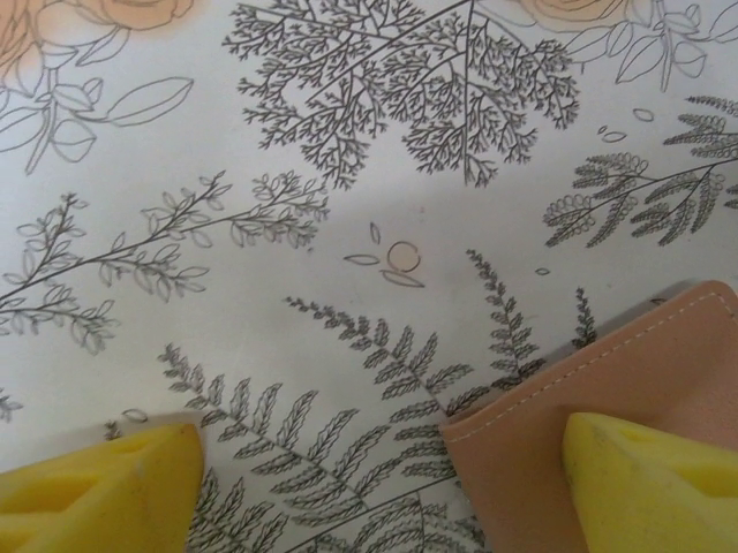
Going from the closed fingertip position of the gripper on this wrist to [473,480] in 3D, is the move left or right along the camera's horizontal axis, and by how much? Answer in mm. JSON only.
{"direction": "right", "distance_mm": 20}

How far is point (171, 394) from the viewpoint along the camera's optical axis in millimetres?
97

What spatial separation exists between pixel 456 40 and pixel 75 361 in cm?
11.5

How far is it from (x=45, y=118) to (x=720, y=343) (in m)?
0.161

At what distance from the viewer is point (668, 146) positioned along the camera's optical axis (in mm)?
113

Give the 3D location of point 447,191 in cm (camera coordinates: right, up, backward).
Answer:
(1.8, 2.0, -10.7)

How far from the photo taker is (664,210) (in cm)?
11.1

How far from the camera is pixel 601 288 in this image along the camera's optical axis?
0.108m

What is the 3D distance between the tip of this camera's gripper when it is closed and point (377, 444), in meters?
0.007

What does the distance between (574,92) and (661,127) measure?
24mm

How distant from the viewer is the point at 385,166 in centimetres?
10.6

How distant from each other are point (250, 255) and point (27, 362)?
2.06 inches

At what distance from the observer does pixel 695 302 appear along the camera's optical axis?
0.337 feet

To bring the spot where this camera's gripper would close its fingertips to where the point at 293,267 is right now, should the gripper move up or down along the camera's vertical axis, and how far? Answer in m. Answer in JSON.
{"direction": "up", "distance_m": 0.036}

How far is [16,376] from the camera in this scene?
0.095 m

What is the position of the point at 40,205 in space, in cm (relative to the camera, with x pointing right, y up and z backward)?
(-7.3, 1.6, -9.8)

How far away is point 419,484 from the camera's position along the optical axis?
100mm

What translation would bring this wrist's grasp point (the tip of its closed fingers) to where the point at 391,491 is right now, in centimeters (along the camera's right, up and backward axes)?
(0.2, -1.3, -0.6)

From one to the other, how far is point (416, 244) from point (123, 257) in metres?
0.066

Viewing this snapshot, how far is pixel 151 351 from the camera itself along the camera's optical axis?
0.320ft

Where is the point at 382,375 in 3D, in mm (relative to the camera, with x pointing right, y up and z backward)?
(2, -22, -102)

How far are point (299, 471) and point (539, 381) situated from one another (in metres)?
0.056
